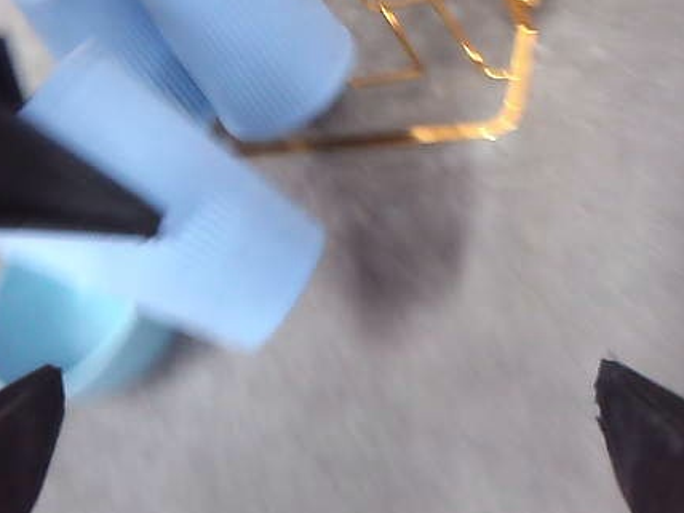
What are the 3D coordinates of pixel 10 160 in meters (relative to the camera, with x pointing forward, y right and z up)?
(0.185, -0.086, 0.025)

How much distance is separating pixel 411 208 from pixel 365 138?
0.06 m

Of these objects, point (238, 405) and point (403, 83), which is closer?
point (238, 405)

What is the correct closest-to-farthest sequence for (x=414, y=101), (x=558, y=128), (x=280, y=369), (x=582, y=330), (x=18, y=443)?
(x=18, y=443) → (x=582, y=330) → (x=558, y=128) → (x=280, y=369) → (x=414, y=101)

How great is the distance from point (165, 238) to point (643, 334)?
17.7 cm

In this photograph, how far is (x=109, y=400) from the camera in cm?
39.5

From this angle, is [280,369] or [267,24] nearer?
[267,24]

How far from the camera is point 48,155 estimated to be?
0.628 ft

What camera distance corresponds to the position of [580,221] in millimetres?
302

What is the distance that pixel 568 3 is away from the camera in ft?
1.15

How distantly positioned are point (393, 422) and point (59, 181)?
176 mm

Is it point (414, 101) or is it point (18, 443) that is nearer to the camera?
point (18, 443)

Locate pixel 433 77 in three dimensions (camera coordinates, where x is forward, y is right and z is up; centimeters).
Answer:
(37.5, 4.8, 9.4)

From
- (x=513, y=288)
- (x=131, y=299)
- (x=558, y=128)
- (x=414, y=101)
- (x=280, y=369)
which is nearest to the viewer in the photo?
(x=131, y=299)

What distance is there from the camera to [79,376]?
1.091ft

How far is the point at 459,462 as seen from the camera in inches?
11.28

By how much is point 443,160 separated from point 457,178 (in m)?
0.01

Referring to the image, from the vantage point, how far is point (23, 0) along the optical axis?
0.33 m

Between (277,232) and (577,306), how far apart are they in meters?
0.13

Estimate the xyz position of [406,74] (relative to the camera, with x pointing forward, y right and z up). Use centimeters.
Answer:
(38.4, 3.5, 9.8)

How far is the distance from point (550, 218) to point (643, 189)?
3.8cm

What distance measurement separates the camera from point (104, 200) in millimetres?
198

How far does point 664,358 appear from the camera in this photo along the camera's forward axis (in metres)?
0.27
